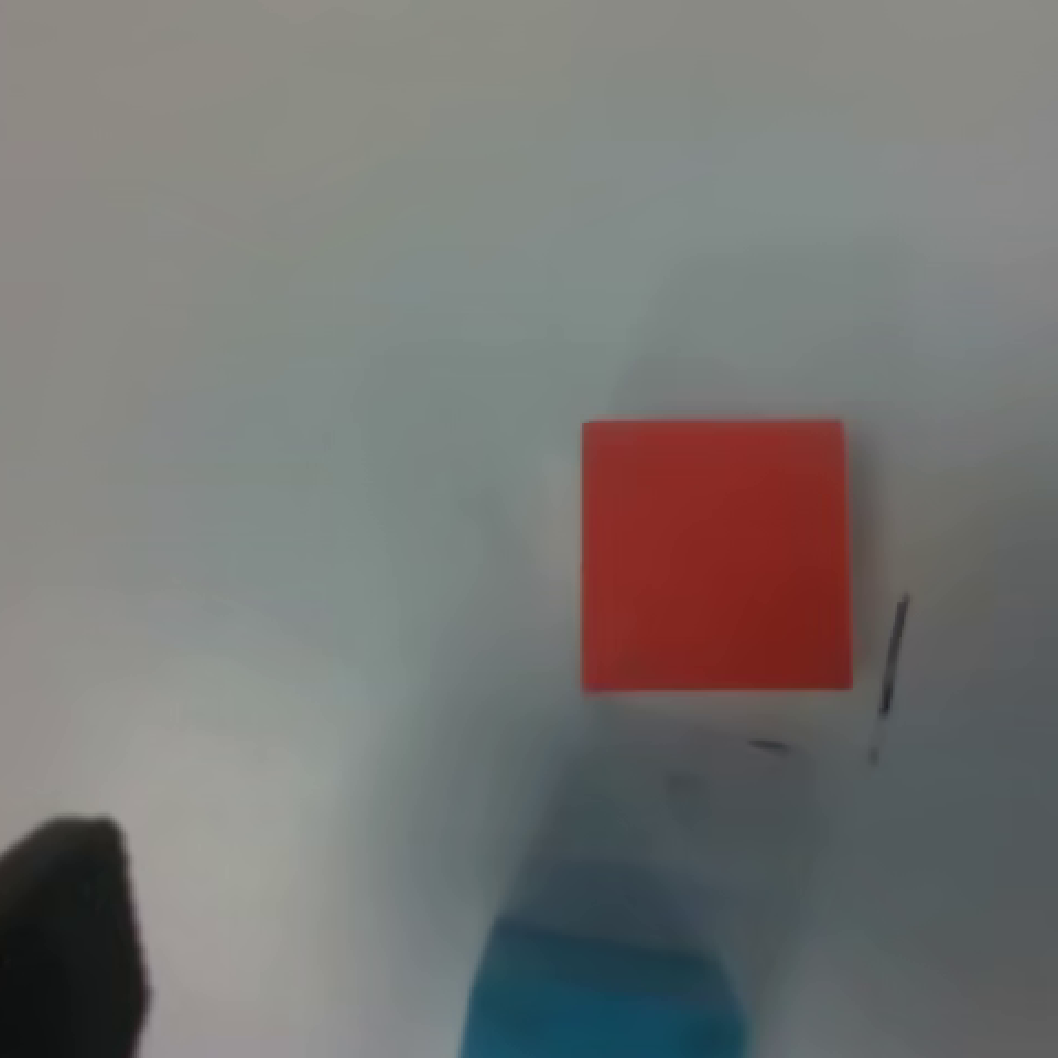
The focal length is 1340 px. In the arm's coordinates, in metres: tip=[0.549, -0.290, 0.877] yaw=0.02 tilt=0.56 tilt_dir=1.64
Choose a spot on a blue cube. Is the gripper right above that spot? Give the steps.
Blue cube: pixel (607, 992)
Where the gripper would land: (588, 813)
Error right in the image ≈ 0.003 m
Error up in the image ≈ -0.024 m
Image right, in the arm's axes = (cos(yaw), sin(yaw)) = (cos(0.02), sin(0.02)) = (1.000, 0.020)
Image up, in the arm's axes = (-sin(yaw), cos(yaw)) = (-0.020, 1.000)
Move = error right * image right + error up * image up = 0.003 * (1.000, 0.020) + (-0.024) * (-0.020, 1.000) = (0.003, -0.024) m
New position = tip + move = (0.549, -0.290) + (0.003, -0.024) = (0.552, -0.314) m
Distance to move = sqrt(0.003^2 + (-0.024)^2) = 0.024 m
Lined up (within 0.02 m)? 0.024 >= 0.02, so no
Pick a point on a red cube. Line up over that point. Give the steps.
Red cube: pixel (715, 558)
Where the gripper would land: (588, 813)
Error right in the image ≈ 0.019 m
Error up in the image ≈ 0.038 m
Image right, in the arm's axes = (cos(yaw), sin(yaw)) = (cos(0.02), sin(0.02)) = (1.000, 0.020)
Image up, in the arm's axes = (-sin(yaw), cos(yaw)) = (-0.020, 1.000)
Move = error right * image right + error up * image up = 0.019 * (1.000, 0.020) + 0.038 * (-0.020, 1.000) = (0.018, 0.038) m
New position = tip + move = (0.549, -0.290) + (0.018, 0.038) = (0.567, -0.252) m
Distance to move = sqrt(0.018^2 + 0.038^2) = 0.042 m
Lined up before the move (within 0.02 m)? 0.042 >= 0.02, so no
